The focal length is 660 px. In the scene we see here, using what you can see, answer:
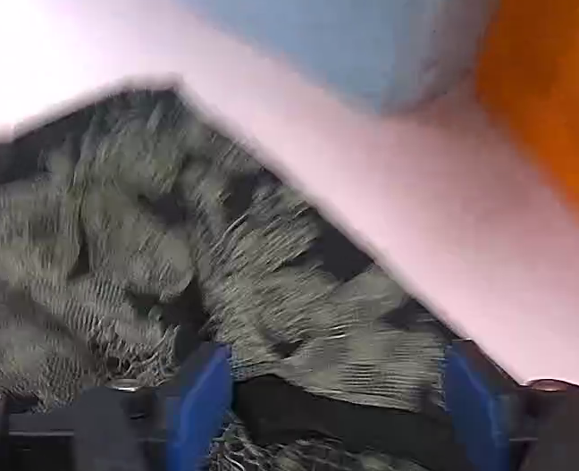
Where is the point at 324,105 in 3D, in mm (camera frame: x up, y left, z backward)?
(76, -20, -379)

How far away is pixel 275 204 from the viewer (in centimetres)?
31.2

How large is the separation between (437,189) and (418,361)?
113 millimetres

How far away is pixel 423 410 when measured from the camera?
240mm

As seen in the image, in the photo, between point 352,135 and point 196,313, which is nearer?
point 196,313

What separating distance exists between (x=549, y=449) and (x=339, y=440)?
0.538 feet

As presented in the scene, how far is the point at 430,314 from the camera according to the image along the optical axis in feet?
0.907

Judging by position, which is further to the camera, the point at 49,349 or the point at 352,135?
the point at 352,135

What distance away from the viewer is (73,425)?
8.6 centimetres

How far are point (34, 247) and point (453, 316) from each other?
188 millimetres

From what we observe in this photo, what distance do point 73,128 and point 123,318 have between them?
128 mm

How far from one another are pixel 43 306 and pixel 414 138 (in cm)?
21.9

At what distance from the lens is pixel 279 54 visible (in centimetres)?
41.1

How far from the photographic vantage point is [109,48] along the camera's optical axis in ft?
1.318

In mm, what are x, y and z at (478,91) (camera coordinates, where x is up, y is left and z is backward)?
(90, -118, -395)

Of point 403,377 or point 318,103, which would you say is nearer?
point 403,377

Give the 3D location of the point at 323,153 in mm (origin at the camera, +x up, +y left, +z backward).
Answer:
(44, -18, -350)

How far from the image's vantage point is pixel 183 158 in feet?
1.071

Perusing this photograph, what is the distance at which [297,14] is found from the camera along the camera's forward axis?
382 millimetres

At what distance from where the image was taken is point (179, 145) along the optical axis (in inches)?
13.13

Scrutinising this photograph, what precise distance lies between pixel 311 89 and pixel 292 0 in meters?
0.055
